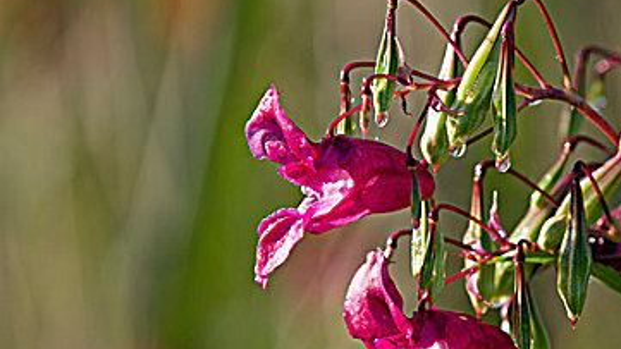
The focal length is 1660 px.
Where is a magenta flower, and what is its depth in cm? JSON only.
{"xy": [324, 181], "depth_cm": 26.9}
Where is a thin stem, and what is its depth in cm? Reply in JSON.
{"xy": [571, 102], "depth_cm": 26.8}
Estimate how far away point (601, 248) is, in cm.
28.7
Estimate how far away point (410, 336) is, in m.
0.266
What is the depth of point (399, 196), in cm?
27.3
